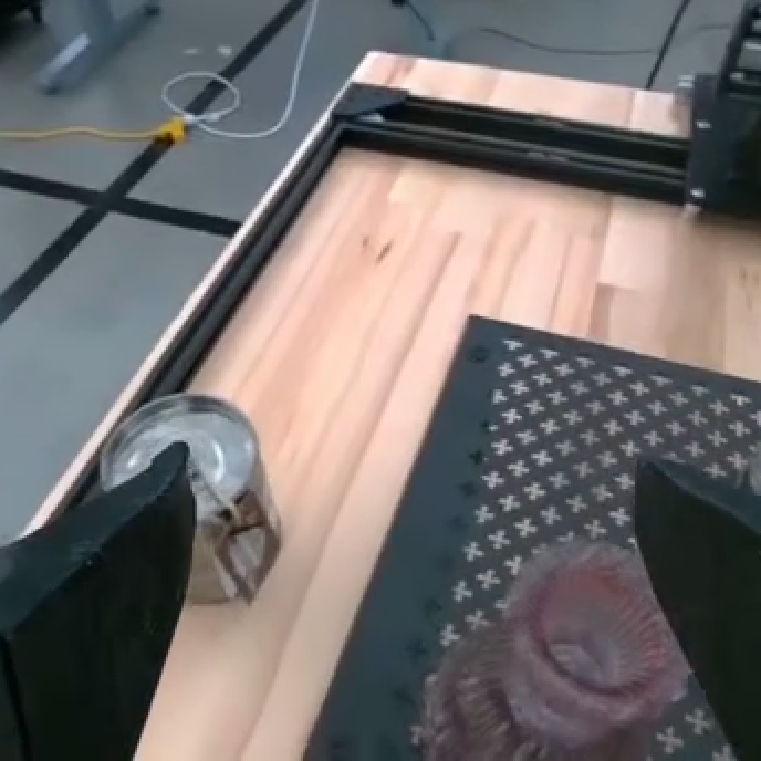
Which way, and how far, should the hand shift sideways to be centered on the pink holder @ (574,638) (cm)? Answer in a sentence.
The left/right gap between the gripper fingers and the pink holder @ (574,638) measures 3.5 centimeters to the right.
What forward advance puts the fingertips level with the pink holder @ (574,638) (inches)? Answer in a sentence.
Moving straight along its axis, the tool tip reaches the level of the pink holder @ (574,638) after 1.0 inches.
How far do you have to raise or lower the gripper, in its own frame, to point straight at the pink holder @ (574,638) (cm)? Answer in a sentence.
The up/down offset of the pink holder @ (574,638) from the tool axis, in the tool frame, is 4.9 centimeters down.
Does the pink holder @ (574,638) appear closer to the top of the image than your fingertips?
No.
